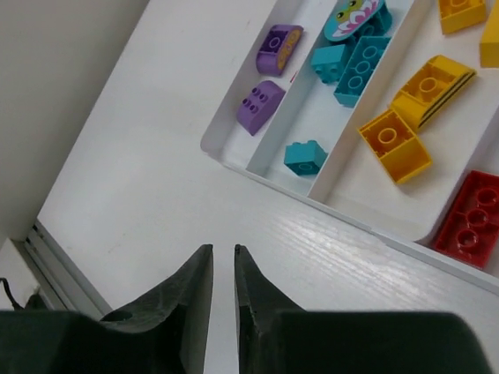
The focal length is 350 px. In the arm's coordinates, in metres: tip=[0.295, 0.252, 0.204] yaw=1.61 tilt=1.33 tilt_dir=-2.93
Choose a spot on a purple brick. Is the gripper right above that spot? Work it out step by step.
Purple brick: pixel (258, 106)
Where the gripper would land: (357, 304)
Gap right in the image: about -0.072 m
Gap up in the image: about 0.219 m
Image right, in the arm's axes = (cos(yaw), sin(yaw)) = (cos(1.61), sin(1.61)) = (-0.039, 0.999)
Image up, in the arm's axes = (-sin(yaw), cos(yaw)) = (-0.999, -0.039)
Move = gap right * image right + gap up * image up = -0.072 * (-0.039, 0.999) + 0.219 * (-0.999, -0.039) = (-0.216, -0.080) m
Goal = tip + move = (0.295, 0.252) + (-0.216, -0.080) = (0.079, 0.172) m
Distance to move = sqrt((-0.216)^2 + (-0.080)^2) = 0.230 m
Lined up (within 0.02 m)? 0.230 >= 0.02, so no
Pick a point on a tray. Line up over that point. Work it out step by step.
Tray: pixel (484, 147)
Where the gripper would land: (357, 304)
Gap right in the image: about 0.113 m
Gap up in the image: about 0.102 m
Image right, in the arm's axes = (cos(yaw), sin(yaw)) = (cos(1.61), sin(1.61)) = (-0.039, 0.999)
Image up, in the arm's axes = (-sin(yaw), cos(yaw)) = (-0.999, -0.039)
Move = gap right * image right + gap up * image up = 0.113 * (-0.039, 0.999) + 0.102 * (-0.999, -0.039) = (-0.106, 0.109) m
Goal = tip + move = (0.295, 0.252) + (-0.106, 0.109) = (0.189, 0.361) m
Distance to move = sqrt((-0.106)^2 + 0.109^2) = 0.152 m
Lined up to begin with (within 0.02 m)? 0.152 >= 0.02, so no
